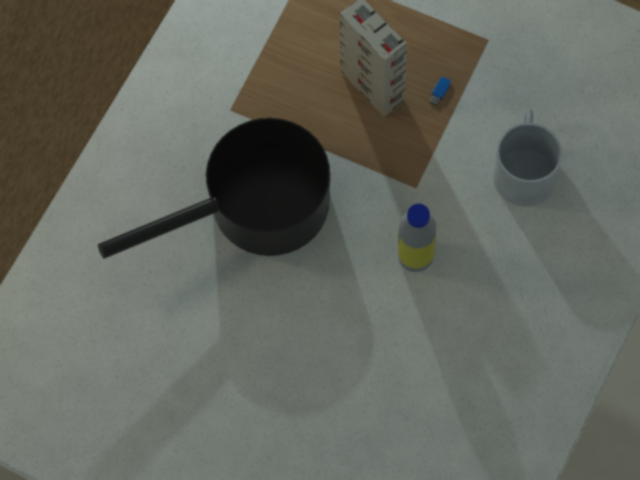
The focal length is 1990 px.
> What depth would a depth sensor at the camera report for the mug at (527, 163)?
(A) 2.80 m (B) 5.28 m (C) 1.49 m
A
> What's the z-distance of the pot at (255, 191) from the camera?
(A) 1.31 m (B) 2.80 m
B
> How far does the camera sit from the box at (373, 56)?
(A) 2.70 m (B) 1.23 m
A
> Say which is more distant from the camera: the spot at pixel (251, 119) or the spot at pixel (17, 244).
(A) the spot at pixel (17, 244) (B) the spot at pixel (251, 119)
A
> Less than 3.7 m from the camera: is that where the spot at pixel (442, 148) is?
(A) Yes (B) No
A
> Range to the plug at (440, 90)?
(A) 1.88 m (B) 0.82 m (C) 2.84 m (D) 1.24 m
C
